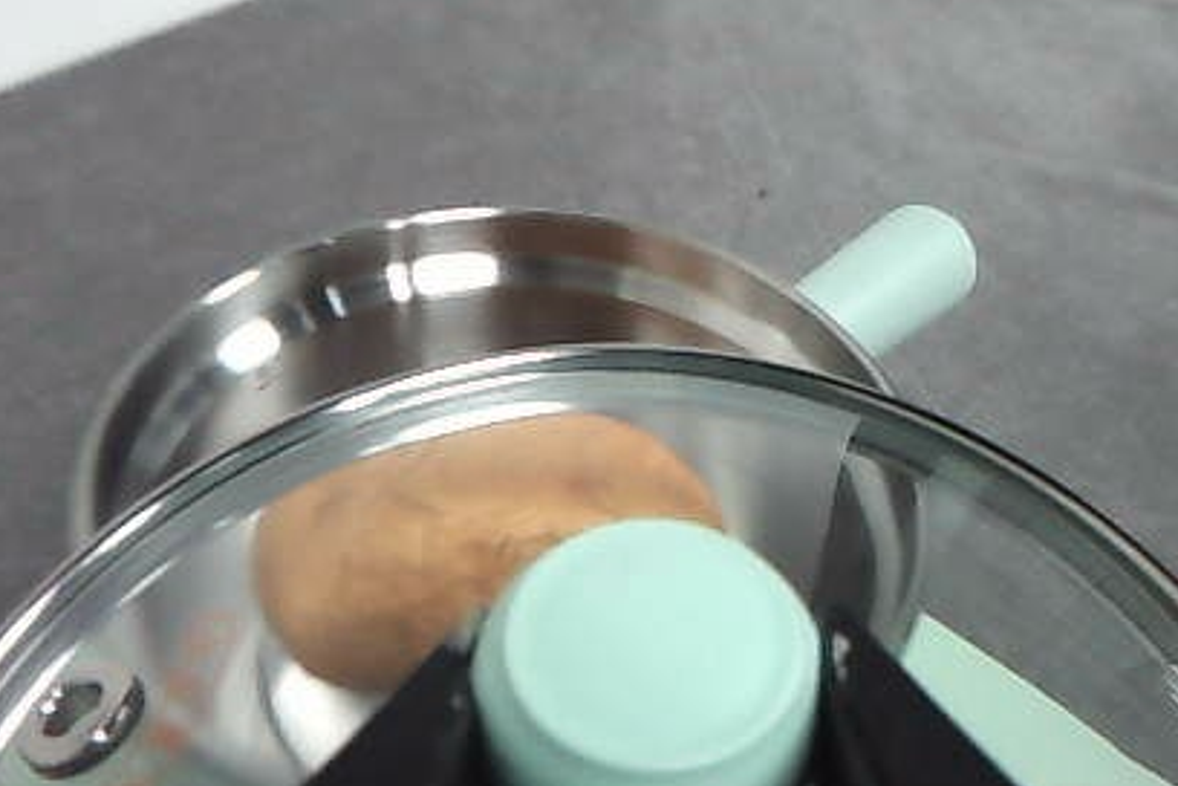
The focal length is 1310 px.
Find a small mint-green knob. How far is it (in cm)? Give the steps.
Location: (645, 660)
Endpoints: (477, 706), (812, 706)
Apparent size = 812 - 477 = 335 px
Real size ≈ 2.6 cm
Depth = focal length · real size / apparent size = 1310 · 2.6 / 335 = 10.2 cm
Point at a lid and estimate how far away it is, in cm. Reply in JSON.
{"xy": [145, 712], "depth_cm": 16.9}
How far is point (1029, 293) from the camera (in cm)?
53.1
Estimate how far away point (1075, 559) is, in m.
0.182
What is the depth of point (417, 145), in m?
0.573
